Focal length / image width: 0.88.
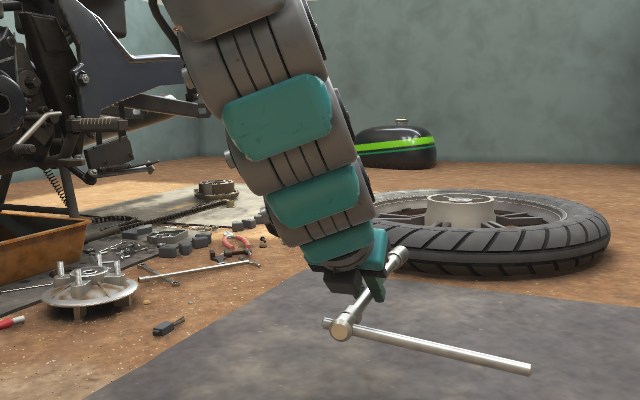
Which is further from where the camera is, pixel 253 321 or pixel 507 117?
pixel 507 117

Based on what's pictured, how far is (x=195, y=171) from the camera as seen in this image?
9.622 ft

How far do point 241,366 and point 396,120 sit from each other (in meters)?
2.364

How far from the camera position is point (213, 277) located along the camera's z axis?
1.070 m

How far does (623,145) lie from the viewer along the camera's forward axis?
2.872 metres

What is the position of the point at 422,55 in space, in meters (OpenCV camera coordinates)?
(0.579, -0.816, 3.198)

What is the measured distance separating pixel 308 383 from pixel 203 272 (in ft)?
1.689

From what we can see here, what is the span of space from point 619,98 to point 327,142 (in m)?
2.899

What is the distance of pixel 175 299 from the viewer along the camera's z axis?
3.106 feet

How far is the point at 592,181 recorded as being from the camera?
229.2cm

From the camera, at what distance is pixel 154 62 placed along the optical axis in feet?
4.676

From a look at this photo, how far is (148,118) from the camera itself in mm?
1969

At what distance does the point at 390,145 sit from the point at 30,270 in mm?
2042

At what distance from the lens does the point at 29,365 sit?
71.0 centimetres

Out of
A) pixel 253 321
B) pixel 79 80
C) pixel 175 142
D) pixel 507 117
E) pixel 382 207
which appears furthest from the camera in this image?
pixel 175 142

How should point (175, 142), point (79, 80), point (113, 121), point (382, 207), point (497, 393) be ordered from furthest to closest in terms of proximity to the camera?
point (175, 142) > point (382, 207) > point (79, 80) > point (113, 121) > point (497, 393)

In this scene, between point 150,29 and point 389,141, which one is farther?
point 150,29

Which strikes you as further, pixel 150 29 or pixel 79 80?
pixel 150 29

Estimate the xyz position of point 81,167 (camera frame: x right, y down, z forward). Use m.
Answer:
(-1.238, -0.169, 2.940)

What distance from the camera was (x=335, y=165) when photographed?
1.411ft

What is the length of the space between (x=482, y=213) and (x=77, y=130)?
2.886 ft

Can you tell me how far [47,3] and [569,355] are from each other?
3.871 ft

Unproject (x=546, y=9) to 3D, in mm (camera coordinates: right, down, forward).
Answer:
(1166, -980, 2915)
